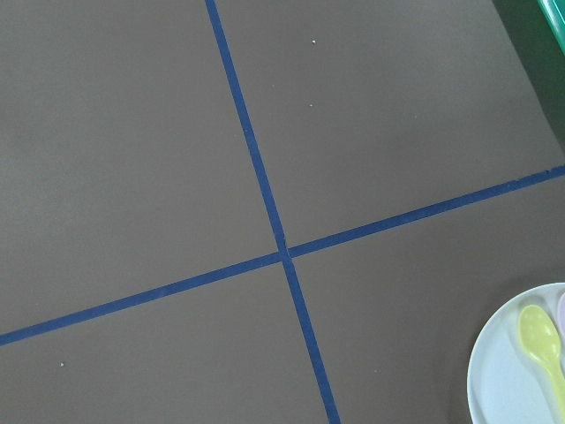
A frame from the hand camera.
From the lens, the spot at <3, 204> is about 44.6 cm away.
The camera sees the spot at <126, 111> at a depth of 45.9 cm.
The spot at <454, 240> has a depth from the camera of 41.1 cm.
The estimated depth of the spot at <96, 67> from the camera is 47.2 cm.
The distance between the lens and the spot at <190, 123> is 45.1 cm.
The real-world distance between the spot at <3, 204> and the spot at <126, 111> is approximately 16.7 cm.
